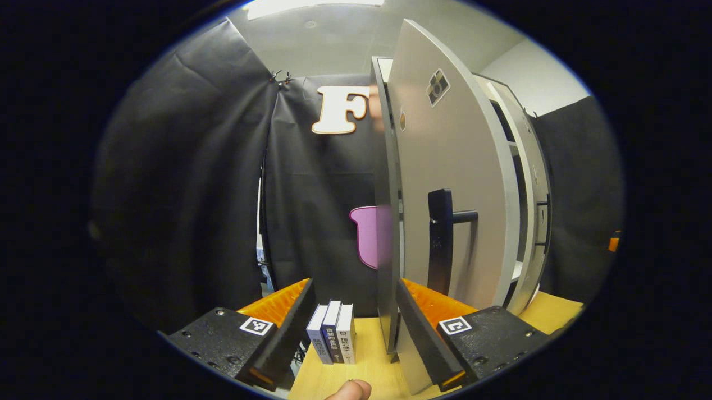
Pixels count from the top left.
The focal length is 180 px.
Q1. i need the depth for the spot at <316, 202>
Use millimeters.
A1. 656 millimeters

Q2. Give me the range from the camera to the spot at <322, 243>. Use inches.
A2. 25.5 inches

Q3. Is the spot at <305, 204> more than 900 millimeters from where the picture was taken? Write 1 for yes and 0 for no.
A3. 0

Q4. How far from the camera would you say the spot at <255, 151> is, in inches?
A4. 21.3 inches

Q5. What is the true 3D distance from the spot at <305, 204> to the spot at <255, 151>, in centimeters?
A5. 28.9 centimeters

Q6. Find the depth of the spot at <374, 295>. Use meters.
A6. 0.624 meters

